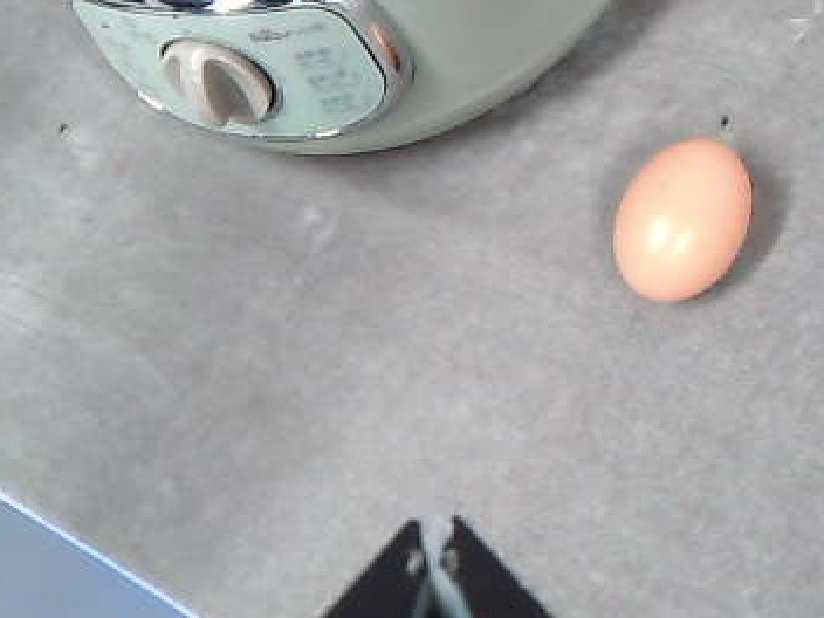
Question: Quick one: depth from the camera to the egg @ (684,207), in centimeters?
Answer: Maybe 35 cm.

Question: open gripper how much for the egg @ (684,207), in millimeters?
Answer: That'd be about 43 mm.

